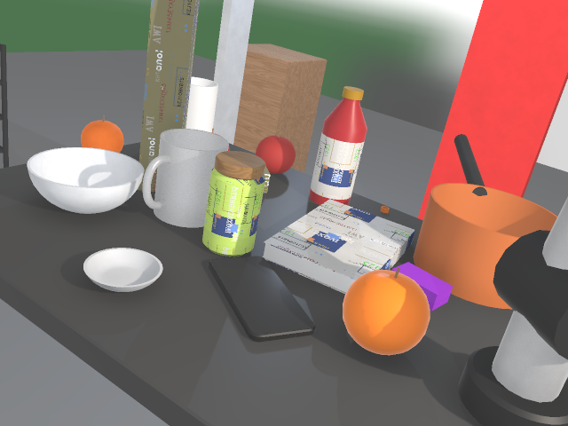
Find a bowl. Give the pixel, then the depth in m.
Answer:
(122,269), 0.600 m

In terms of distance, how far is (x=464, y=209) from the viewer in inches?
31.51

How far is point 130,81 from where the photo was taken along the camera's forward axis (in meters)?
4.91

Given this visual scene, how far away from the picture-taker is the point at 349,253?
27.06 inches

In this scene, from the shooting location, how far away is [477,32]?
6.567ft

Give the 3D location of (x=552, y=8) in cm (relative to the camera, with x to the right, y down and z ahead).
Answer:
(88.6, -67.5, 185.4)

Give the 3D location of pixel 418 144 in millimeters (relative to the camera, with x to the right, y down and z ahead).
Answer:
(1119, -572, 4676)

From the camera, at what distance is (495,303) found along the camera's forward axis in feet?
2.20

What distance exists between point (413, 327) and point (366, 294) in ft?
0.17

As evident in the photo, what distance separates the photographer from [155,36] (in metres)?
0.72

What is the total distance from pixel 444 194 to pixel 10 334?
1463 mm

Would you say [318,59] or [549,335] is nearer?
[549,335]

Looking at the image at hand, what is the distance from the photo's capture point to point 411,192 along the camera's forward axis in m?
3.55

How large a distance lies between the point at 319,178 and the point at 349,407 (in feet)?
1.46

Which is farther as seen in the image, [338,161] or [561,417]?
[338,161]

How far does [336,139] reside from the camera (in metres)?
0.83

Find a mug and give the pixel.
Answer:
[183,176]

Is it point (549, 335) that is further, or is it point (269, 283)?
point (269, 283)

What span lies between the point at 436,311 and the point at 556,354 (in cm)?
19.7
